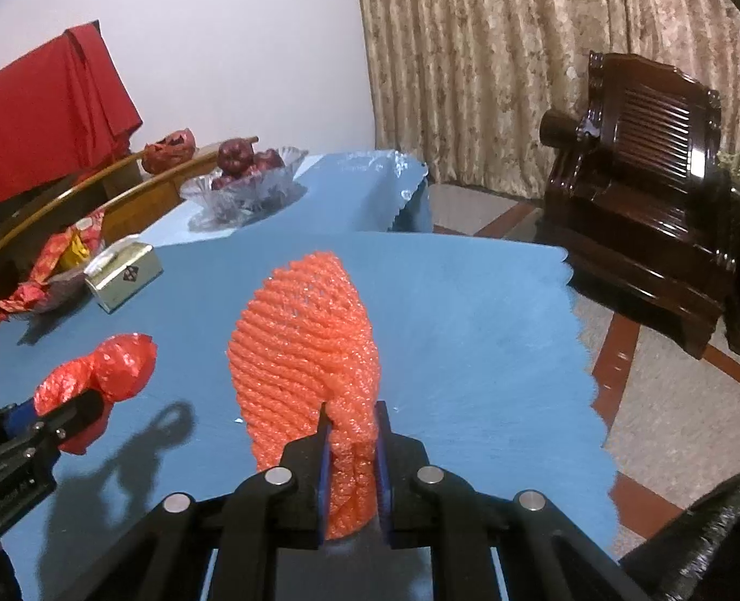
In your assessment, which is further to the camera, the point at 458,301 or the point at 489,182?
the point at 489,182

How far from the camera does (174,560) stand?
41mm

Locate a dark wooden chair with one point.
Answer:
[640, 174]

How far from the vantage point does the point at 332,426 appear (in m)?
0.105

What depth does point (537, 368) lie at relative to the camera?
242 millimetres

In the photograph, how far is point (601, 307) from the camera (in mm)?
1005

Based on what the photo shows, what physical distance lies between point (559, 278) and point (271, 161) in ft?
1.802

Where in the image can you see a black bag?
(721,548)

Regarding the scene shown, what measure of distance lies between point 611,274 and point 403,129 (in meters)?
1.814

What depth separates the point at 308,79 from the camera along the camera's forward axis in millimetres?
1781

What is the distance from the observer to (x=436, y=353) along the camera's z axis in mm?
267

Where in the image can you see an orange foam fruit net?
[309, 347]

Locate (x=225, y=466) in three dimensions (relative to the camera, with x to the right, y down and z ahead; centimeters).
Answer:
(-10.2, 11.7, 20.0)

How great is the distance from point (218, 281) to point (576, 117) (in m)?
1.230

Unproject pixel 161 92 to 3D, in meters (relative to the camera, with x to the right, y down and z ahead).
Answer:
(-0.993, -1.058, 1.160)

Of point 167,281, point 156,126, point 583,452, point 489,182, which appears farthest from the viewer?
point 489,182

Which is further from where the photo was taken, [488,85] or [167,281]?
[488,85]

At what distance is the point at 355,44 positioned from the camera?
6.264 feet

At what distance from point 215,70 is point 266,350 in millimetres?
1891

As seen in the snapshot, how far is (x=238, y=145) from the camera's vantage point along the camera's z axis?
54.7 cm
